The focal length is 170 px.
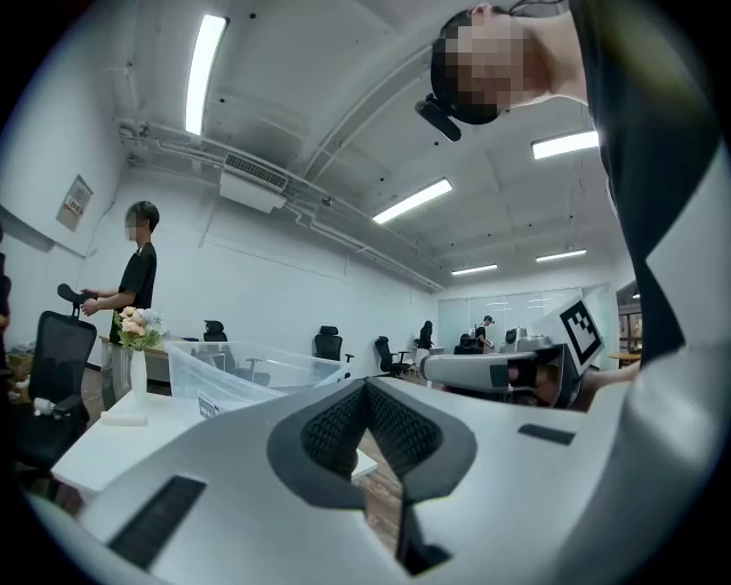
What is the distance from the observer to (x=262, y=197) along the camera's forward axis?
6.821 ft

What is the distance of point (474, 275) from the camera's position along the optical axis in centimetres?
508.0

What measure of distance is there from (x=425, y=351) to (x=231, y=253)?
4.893 m

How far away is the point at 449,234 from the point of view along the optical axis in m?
4.102

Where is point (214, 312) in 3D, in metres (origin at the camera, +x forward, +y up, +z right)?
(2.003, -0.276, -2.126)

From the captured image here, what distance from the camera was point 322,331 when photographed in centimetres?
305.6

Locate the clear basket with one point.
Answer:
(246,371)

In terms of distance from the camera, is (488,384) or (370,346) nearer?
(488,384)

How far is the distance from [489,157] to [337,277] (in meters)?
3.360

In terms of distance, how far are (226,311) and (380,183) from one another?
321.6cm

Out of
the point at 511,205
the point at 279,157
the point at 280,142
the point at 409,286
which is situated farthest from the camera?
the point at 409,286

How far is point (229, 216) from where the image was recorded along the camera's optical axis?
2.188m

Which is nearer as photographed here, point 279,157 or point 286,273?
point 279,157

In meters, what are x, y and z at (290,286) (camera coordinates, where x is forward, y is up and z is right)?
(2.829, 0.119, -1.251)

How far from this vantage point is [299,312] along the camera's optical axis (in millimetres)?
2886

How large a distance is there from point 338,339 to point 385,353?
127.3 centimetres

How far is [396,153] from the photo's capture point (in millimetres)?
2096

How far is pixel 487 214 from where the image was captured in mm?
3084
